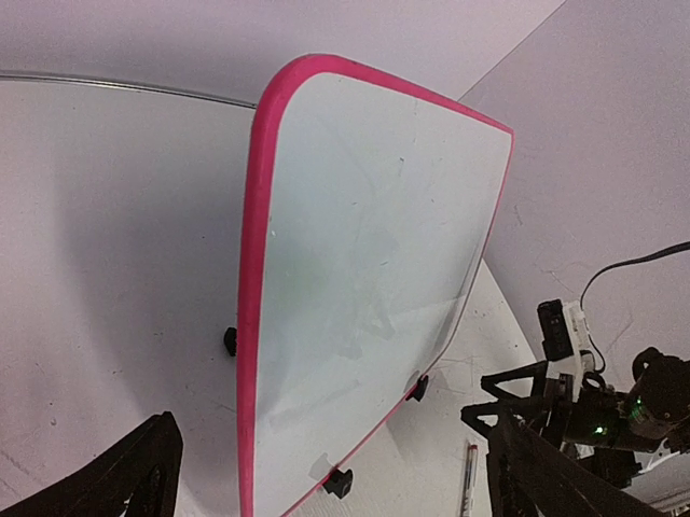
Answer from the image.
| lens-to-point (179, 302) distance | 11.7 inches |
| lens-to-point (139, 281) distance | 11.1 inches |
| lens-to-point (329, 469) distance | 9.9 inches |
